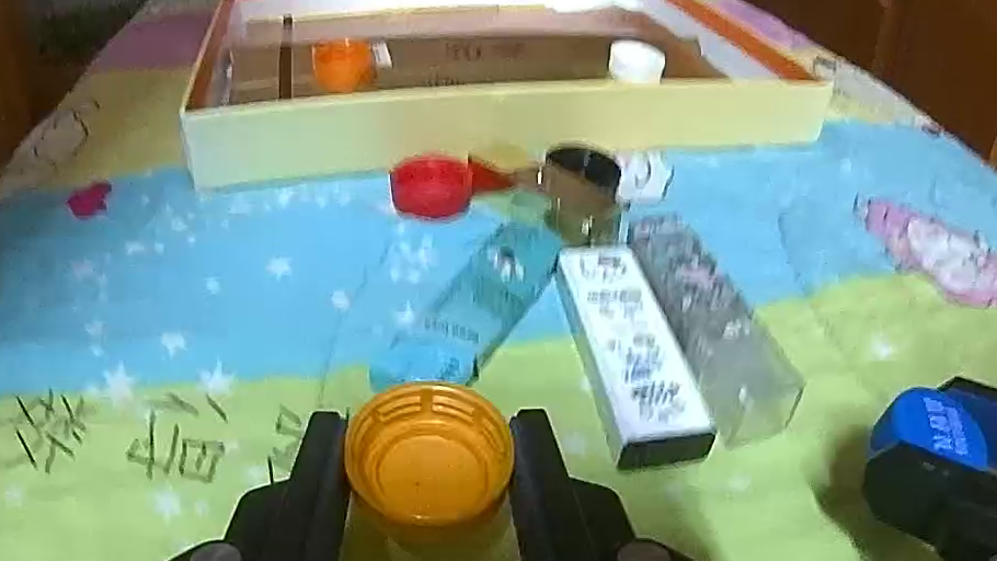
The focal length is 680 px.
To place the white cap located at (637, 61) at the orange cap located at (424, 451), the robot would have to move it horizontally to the left in the image.
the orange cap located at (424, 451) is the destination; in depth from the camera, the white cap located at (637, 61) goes closer
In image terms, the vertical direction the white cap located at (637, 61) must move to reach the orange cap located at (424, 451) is down.
